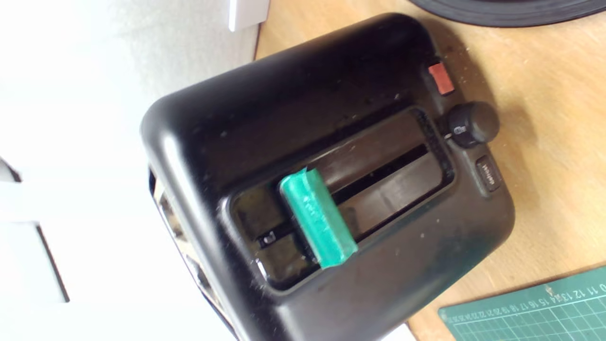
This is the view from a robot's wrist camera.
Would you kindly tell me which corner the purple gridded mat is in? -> The mat is green, at the lower right.
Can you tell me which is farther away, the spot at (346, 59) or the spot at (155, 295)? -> The spot at (155, 295).
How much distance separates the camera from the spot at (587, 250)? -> I'd say 8.9 inches.
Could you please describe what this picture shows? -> A black toaster with a teal-covered lever, a red button and a black dial sits on a wooden surface, with part of a green gridded mat at the lower right.
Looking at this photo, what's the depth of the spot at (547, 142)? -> About 8.6 inches.
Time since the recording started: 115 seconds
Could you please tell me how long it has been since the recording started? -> 115 seconds
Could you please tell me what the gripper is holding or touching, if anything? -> Nothing that can be seen
